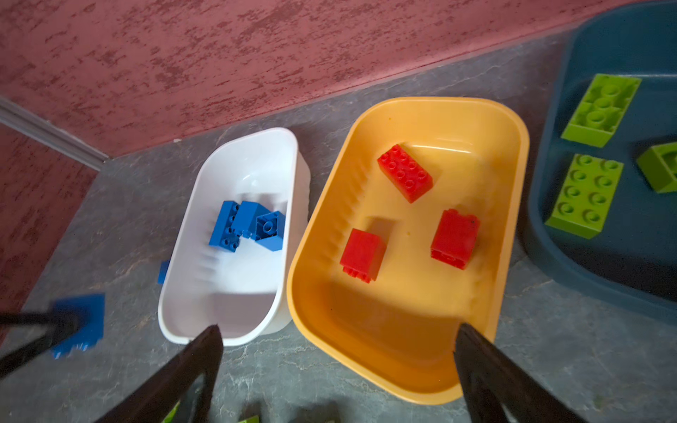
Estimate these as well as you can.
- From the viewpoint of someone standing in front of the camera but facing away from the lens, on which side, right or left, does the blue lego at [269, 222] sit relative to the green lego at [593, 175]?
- Left
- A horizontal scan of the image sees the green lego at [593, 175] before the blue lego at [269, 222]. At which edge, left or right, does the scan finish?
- Left
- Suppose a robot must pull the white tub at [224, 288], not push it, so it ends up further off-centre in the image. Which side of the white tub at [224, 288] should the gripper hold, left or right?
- Left
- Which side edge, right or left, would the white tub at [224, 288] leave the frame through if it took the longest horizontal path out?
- Right
